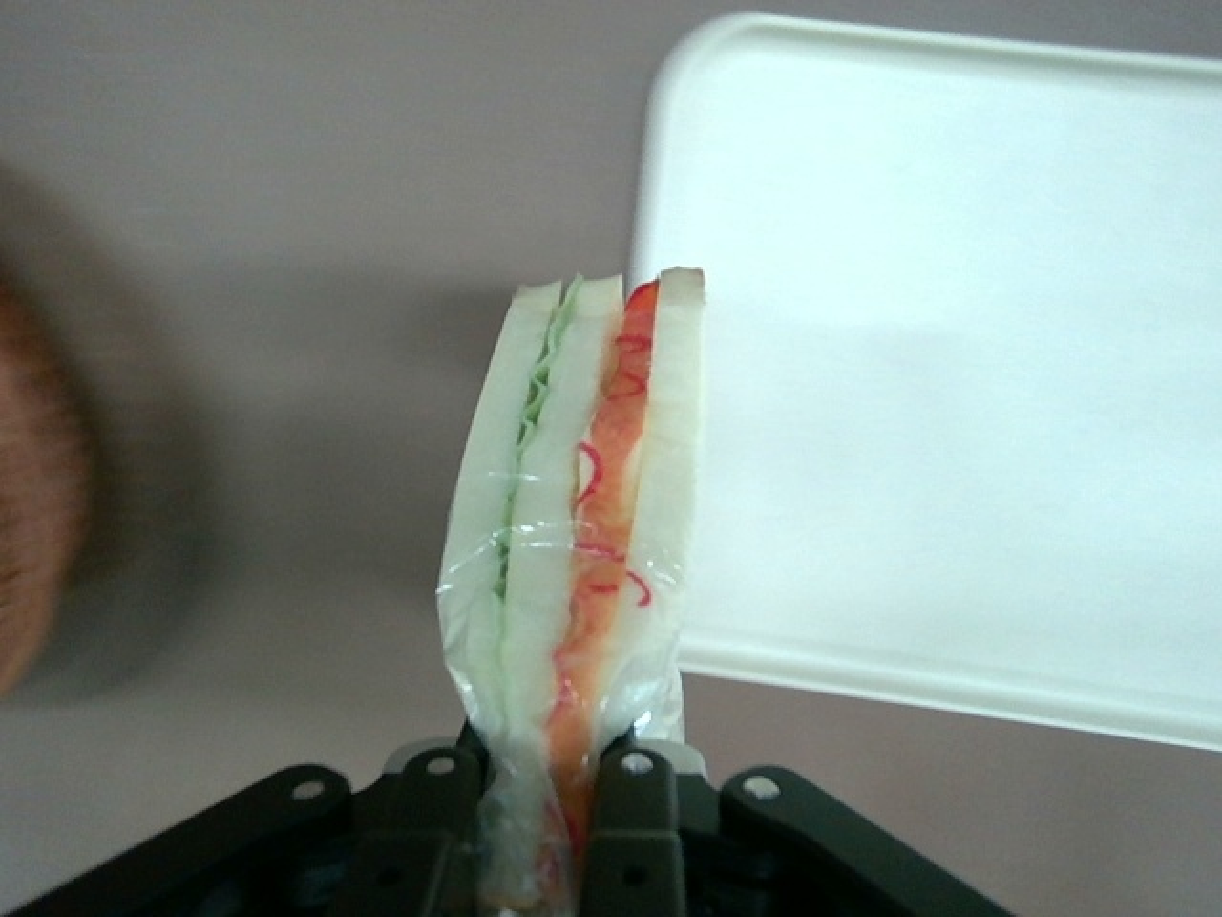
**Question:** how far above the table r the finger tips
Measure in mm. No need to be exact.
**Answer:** 170 millimeters

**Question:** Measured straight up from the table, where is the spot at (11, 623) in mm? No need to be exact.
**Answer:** 59 millimeters

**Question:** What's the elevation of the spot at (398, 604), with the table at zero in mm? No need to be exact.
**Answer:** 0 millimeters

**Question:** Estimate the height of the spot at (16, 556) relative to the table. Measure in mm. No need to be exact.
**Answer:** 60 millimeters

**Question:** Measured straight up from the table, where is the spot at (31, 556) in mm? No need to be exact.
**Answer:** 60 millimeters

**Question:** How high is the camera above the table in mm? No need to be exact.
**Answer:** 306 millimeters

